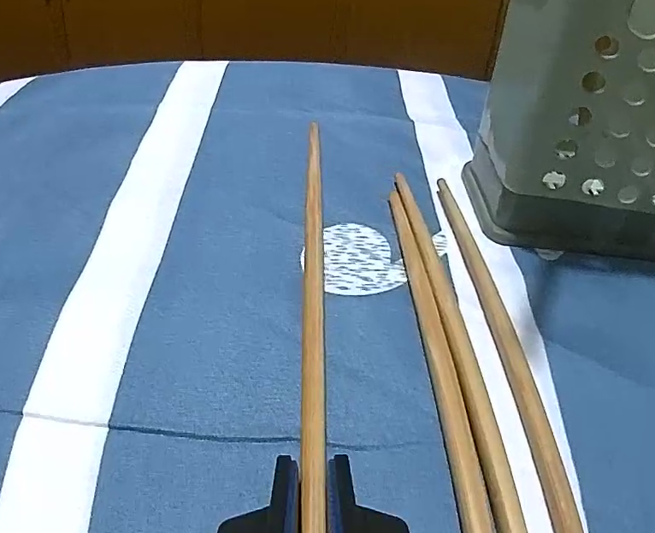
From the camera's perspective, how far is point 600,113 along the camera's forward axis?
16.4cm

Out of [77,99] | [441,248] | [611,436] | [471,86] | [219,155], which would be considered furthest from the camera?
[471,86]

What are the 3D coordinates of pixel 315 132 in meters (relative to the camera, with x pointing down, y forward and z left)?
(-0.065, 0.249, 0.005)

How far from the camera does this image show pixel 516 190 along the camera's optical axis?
19.2 centimetres

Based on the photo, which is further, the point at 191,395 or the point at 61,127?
the point at 61,127

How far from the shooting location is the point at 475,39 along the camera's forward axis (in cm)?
128.7

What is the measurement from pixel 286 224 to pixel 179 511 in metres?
0.115

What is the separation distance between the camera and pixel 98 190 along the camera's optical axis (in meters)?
0.208

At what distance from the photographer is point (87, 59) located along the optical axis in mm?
1270

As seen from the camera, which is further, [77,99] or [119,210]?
[77,99]

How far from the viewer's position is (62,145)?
23.4 cm

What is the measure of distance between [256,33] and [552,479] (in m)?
1.347

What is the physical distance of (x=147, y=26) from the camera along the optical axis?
1.229 metres

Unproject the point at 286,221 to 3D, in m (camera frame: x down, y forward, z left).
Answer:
(-0.017, 0.201, 0.016)

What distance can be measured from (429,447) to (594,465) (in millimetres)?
52

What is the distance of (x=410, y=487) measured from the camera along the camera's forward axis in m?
0.127

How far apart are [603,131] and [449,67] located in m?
1.302

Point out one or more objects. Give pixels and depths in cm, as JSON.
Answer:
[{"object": "single chopstick", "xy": [312, 316], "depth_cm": 15.9}, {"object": "green perforated holder", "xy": [648, 118], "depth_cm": 16.3}]
